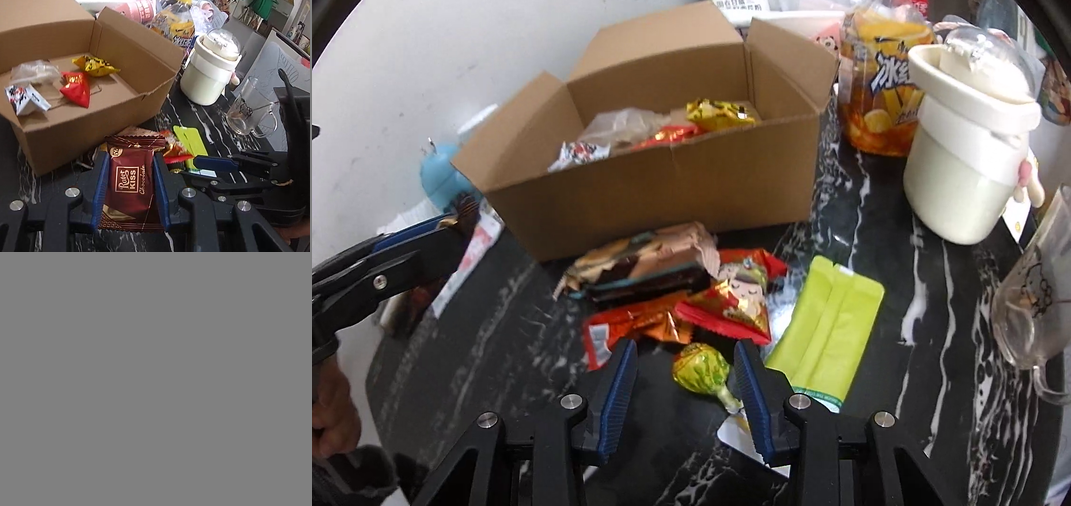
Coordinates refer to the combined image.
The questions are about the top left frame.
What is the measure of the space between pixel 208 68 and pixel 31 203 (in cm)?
35.2

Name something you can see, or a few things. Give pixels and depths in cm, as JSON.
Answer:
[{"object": "open cardboard box", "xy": [81, 116], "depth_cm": 16.1}, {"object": "brown chocolate packet", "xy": [130, 182], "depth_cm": 11.1}]

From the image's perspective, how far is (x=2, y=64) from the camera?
0.241 metres

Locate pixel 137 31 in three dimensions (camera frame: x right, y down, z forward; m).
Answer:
(-0.028, -0.171, 0.306)

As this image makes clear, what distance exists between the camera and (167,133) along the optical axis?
0.873 ft

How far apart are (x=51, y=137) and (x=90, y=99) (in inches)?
6.17

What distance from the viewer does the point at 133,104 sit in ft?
0.726

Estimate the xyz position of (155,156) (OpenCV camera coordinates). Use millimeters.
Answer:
(1, 19, 117)

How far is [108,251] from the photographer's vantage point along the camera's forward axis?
0.163 m

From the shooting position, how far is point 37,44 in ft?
0.914

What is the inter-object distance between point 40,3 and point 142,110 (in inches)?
13.22

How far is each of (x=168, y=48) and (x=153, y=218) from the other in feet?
0.845

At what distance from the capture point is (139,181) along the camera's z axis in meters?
0.111

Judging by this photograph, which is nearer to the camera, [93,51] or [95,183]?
[95,183]

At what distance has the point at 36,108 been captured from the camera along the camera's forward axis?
220 millimetres

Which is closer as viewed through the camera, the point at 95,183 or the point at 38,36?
the point at 95,183

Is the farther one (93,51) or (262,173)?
(93,51)

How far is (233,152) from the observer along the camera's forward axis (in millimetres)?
344
